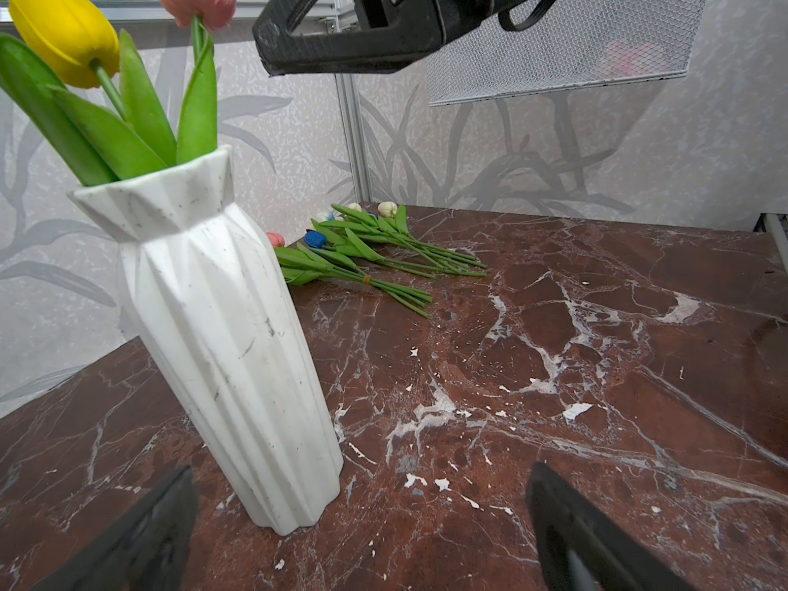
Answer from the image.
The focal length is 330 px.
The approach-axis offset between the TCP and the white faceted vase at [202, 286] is three inches.
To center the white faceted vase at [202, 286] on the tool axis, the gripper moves three inches to the left and one inch up.
